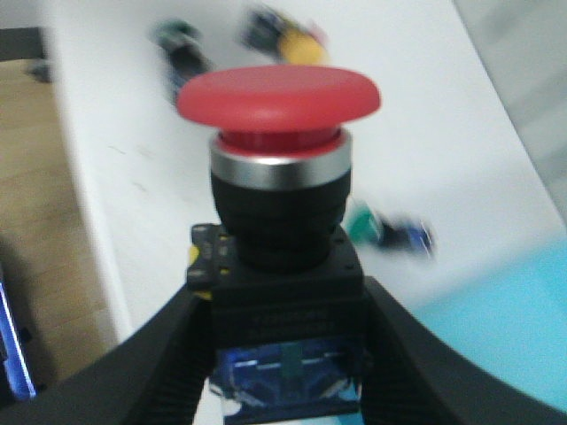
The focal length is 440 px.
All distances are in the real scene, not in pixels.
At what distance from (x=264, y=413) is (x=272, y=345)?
1.8 cm

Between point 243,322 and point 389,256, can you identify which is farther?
point 389,256

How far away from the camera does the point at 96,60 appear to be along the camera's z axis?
39.0 cm

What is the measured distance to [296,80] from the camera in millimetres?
86

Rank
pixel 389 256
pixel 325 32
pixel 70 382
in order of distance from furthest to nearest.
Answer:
1. pixel 325 32
2. pixel 389 256
3. pixel 70 382

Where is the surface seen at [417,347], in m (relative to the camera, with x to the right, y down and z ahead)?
(0.025, 0.026, 0.080)

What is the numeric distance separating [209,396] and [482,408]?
31.2cm

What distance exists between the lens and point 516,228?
1.613 ft

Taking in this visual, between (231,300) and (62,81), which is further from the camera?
(62,81)

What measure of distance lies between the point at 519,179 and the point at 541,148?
0.135ft

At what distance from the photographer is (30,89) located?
3.461 feet

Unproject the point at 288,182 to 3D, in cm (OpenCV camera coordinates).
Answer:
(0.1, -0.4, 8.2)

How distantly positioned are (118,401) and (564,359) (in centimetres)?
51.9

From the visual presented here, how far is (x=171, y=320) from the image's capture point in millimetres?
88

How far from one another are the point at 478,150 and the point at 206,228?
0.478 metres

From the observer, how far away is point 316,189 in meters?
0.084

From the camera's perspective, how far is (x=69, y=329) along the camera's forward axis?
0.936 m

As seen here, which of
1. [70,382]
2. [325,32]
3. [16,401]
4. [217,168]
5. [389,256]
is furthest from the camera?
[16,401]

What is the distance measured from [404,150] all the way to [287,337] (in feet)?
1.352

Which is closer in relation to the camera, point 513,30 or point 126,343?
point 126,343

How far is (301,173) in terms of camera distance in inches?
3.23

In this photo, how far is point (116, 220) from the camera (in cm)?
35.4

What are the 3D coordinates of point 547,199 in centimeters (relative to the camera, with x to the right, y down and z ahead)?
(31.5, -0.3, 52.1)
